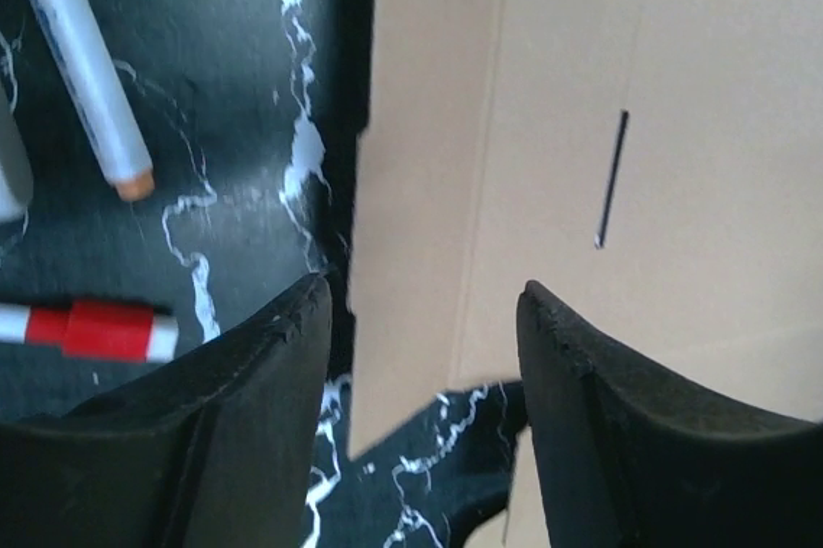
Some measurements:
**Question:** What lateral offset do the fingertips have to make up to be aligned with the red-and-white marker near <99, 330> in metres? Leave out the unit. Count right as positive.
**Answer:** -0.097

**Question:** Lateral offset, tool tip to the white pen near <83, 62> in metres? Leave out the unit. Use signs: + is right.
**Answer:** -0.089

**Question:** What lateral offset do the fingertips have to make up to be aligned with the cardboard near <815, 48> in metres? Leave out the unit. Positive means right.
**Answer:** 0.177

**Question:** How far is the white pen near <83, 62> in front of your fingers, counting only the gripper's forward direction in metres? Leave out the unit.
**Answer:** 0.051

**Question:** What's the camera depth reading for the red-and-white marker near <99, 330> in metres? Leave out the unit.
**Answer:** 0.186

